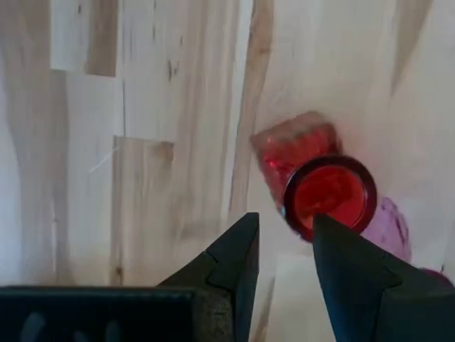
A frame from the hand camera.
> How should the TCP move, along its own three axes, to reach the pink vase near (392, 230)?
9.2 cm right, 6.8 cm down, 11.3 cm forward
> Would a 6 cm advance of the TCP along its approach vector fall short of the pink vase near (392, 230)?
yes
